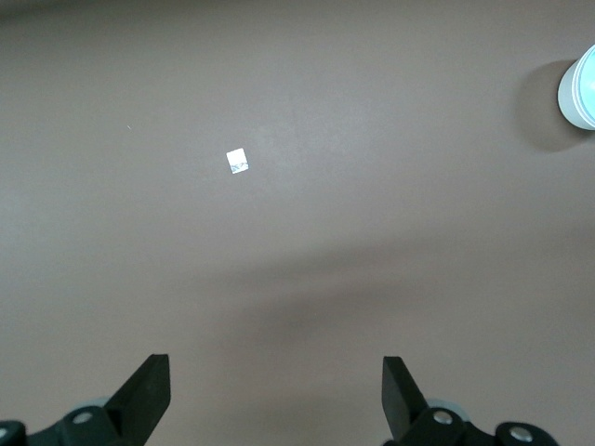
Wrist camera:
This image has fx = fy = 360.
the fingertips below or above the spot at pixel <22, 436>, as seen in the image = above
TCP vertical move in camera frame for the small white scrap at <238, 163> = up
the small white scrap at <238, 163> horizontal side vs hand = left
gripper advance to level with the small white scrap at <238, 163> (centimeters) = 35.5
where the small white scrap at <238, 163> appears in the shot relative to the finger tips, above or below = above
